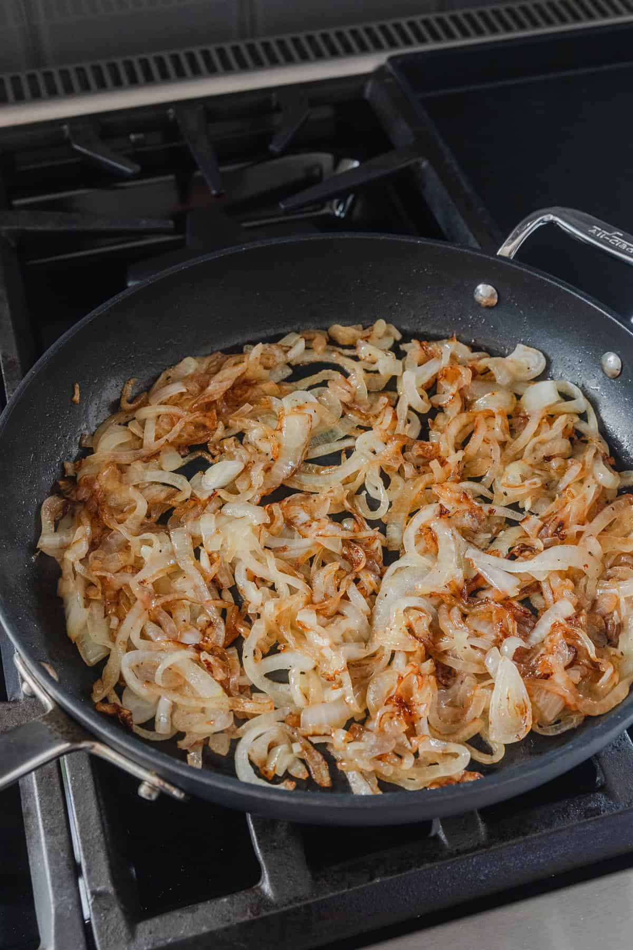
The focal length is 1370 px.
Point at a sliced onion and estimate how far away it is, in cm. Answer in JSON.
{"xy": [509, 705], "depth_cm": 60.7}
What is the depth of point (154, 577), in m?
0.660
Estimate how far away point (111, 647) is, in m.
0.635
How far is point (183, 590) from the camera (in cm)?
66.1
